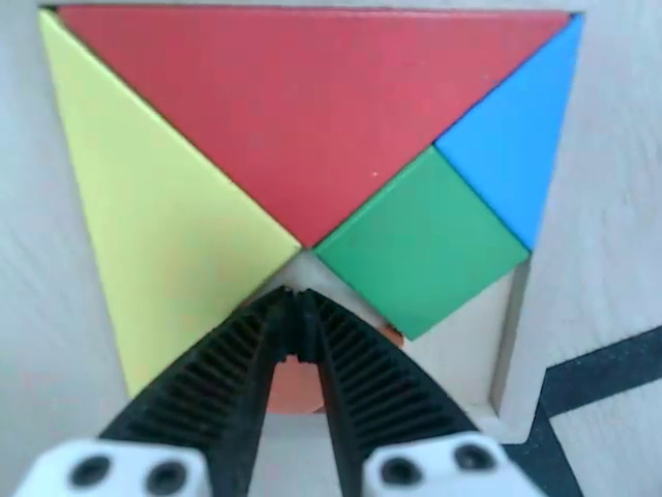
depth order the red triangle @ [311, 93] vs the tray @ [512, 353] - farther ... The tray.
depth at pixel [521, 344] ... 12.6cm.
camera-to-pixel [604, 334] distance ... 12.8cm.
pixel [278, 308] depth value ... 11.3cm.
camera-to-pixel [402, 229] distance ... 10.5cm.
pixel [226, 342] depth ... 10.4cm.
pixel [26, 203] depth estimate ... 11.1cm.
